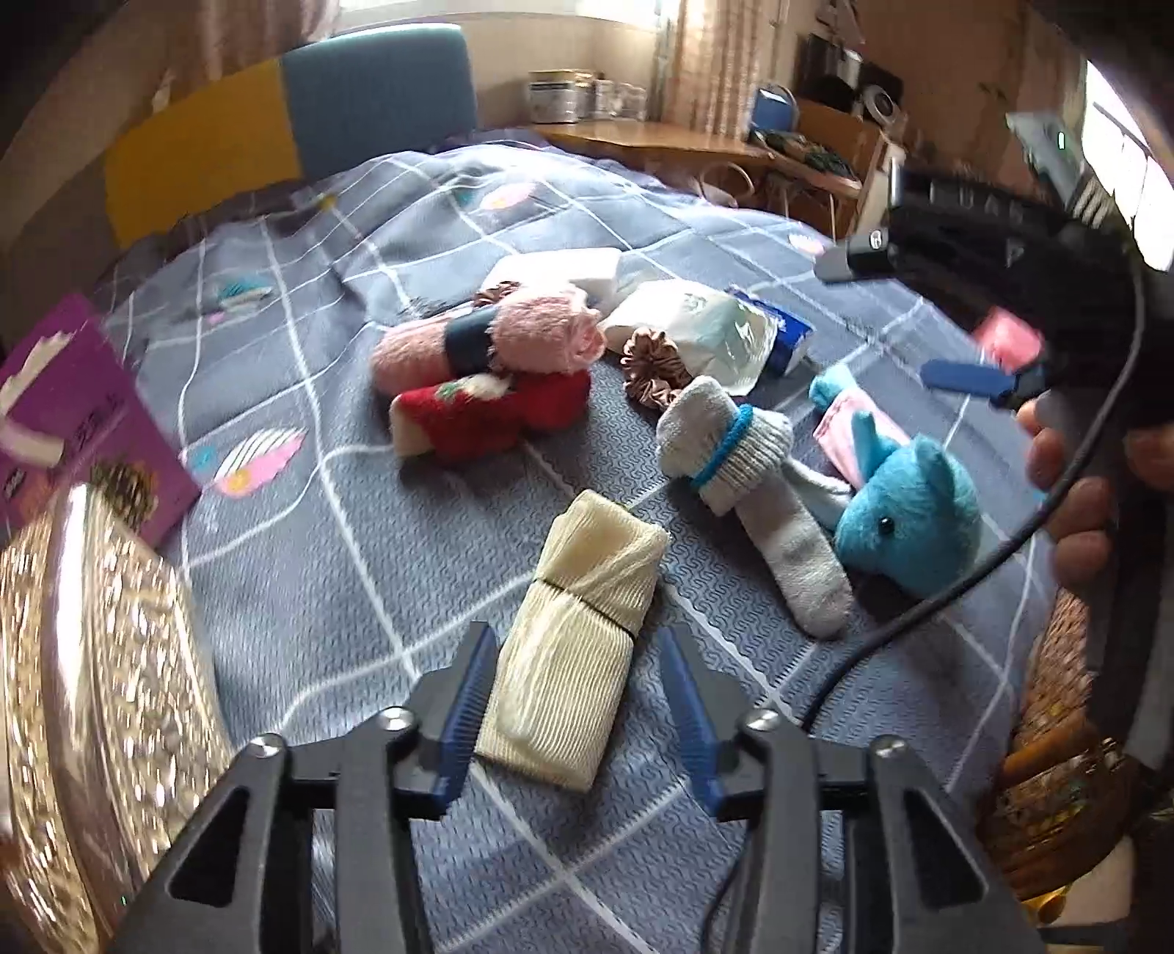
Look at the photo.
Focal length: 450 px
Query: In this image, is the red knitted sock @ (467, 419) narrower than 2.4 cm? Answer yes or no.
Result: No.
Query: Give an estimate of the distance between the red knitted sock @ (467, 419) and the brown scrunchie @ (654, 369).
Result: 11 cm or so.
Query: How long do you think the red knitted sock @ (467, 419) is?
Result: I'd say 10 cm.
